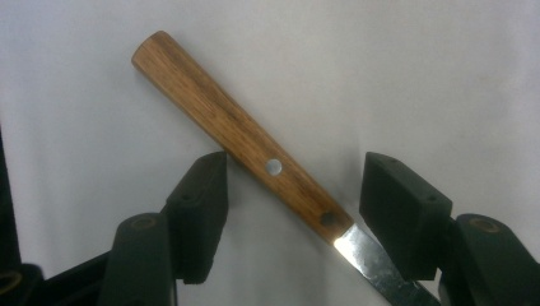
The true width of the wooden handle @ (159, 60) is 14 mm.
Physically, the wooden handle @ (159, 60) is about 97 mm in length.
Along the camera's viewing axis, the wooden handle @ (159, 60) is 94 mm out.
